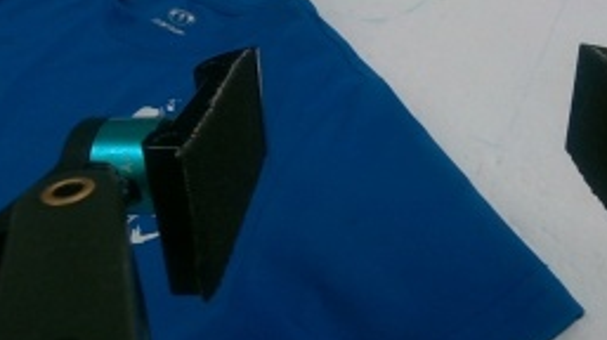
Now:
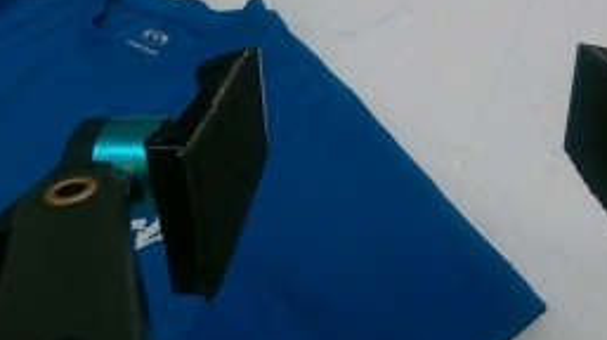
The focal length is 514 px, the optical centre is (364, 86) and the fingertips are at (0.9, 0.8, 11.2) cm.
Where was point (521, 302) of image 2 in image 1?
[558, 305]
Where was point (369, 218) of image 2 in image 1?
[401, 213]
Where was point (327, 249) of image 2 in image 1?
[357, 242]
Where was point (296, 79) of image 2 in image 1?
[326, 65]
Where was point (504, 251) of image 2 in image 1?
[539, 252]
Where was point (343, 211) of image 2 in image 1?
[375, 204]
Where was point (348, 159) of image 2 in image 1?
[380, 151]
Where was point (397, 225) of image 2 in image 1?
[431, 222]
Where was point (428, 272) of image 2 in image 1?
[462, 271]
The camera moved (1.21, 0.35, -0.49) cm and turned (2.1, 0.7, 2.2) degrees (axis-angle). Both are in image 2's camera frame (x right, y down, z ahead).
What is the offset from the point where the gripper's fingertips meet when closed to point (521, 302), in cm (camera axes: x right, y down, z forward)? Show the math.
Match in image 1: (558, 305)
Lens distortion: small
Corrected for the turn = (558, 305) rotated by (-2.1, -0.7, -2.2) degrees = (563, 319)
Shift in x = 563 - 521 = 42 px
Pixels from centre = 563 - 364 = 199 px
Depth = (focal length × move right - pixels from centre × move ahead) / shift = (514 × 1.21 - 199 × (-0.49)) / 42 = (621.94 - (-97.51)) / 42 = 719.45 / 42 = 17.1 cm
Right of the camera = (x - centre x) × depth / focal length = (521 - 364) × 17.1 / 514 = 5.2 cm
Down from the camera = (y - centre y) × depth / focal length = (302 - 86) × 17.1 / 514 = 7.2 cm
Offset = (right, down, depth) - fingertips = (5.2, 7.2, 17.1) - (0.9, 0.8, 11.2) = (4.3, 6.4, 5.9) cm
Between the fingers? no
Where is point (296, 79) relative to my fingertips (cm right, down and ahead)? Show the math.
Match in image 1: (326, 65)
Lens distortion: small
Corrected for the turn = (326, 65) rotated by (-2.1, -0.7, -2.2) degrees = (319, 85)
Shift in x = 319 - 296 = 23 px
Pixels from centre = 319 - 364 = -45 px
Depth = (focal length × move right - pixels from centre × move ahead) / shift = (514 × 1.21 - (-45) × (-0.49)) / 23 = (621.94 - 22.05) / 23 = 599.89 / 23 = 26.1 cm
Right of the camera = (x - centre x) × depth / focal length = (296 - 364) × 26.1 / 514 = -3.5 cm
Down from the camera = (y - centre y) × depth / focal length = (79 - 86) × 26.1 / 514 = -0.4 cm
Offset = (right, down, depth) - fingertips = (-3.5, -0.4, 26.1) - (0.9, 0.8, 11.2) = (-4.4, -1.2, 14.9) cm
Between the fingers? no
